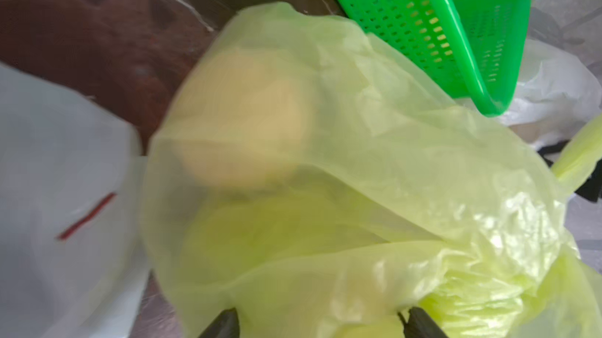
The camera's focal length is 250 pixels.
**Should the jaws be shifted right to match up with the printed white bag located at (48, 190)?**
no

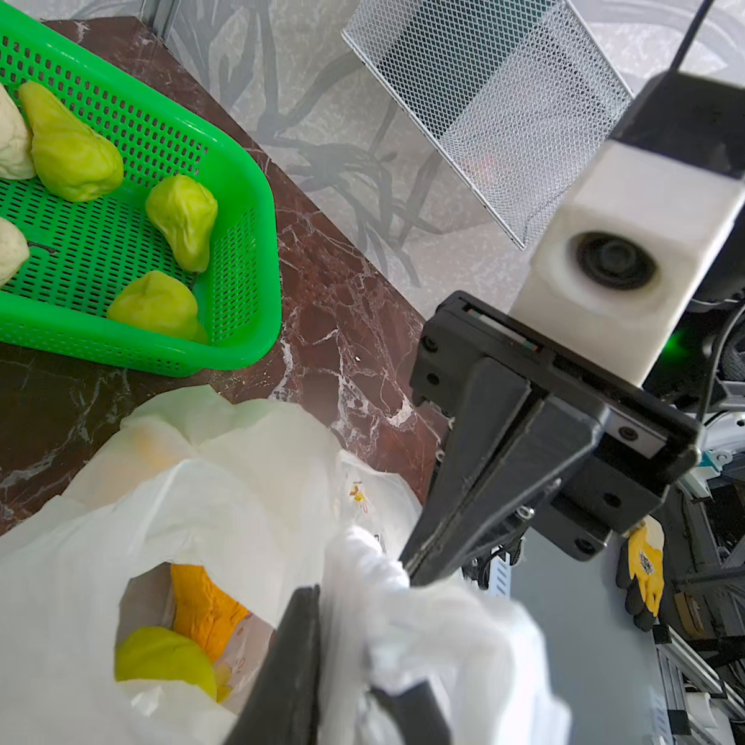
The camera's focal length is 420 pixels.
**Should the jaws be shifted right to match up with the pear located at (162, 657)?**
no

